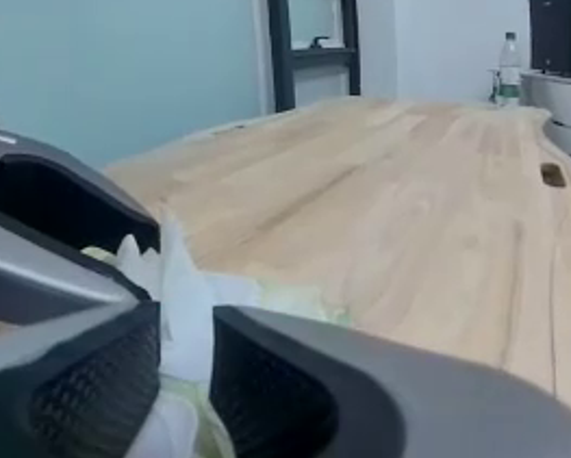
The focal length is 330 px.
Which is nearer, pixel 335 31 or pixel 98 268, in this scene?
pixel 98 268

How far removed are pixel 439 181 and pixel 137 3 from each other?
1.019m

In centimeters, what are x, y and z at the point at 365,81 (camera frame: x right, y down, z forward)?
(59.3, -97.4, 217.0)

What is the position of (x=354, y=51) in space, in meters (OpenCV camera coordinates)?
(0.525, -1.156, 2.065)

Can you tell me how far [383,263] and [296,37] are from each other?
1.704 meters

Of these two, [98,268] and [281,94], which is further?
[281,94]

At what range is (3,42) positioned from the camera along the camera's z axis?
0.543 metres

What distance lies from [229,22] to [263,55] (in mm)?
267

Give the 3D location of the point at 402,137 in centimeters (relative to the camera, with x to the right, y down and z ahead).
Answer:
(25.0, -17.9, 68.7)

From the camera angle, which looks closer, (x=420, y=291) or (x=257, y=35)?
(x=420, y=291)

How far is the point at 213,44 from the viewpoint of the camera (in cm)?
116.3

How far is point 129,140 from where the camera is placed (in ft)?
3.238

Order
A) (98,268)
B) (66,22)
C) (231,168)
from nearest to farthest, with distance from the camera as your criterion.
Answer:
(98,268)
(231,168)
(66,22)

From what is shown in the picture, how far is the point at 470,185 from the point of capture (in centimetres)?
45.7

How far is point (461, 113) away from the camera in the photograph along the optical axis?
90.2 centimetres

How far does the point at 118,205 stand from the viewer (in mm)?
156

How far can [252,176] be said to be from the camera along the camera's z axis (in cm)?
50.2

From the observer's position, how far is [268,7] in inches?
51.84

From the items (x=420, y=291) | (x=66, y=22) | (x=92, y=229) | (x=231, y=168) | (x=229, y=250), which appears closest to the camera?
(x=92, y=229)

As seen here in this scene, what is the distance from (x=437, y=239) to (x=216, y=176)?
12.70 inches

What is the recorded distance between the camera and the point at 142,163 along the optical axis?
573 millimetres

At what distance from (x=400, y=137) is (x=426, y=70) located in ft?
8.732

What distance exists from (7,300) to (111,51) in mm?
1026
